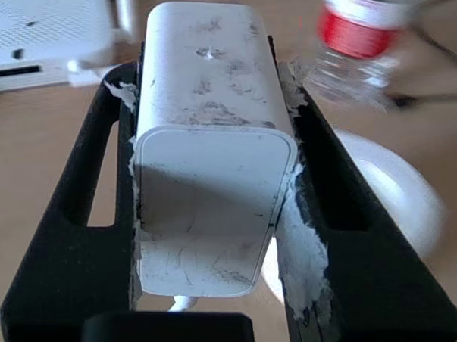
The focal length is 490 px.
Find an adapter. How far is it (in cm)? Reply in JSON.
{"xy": [211, 125], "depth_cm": 8.5}
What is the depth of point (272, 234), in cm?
9.9
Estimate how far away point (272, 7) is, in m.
0.559
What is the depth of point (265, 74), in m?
0.097
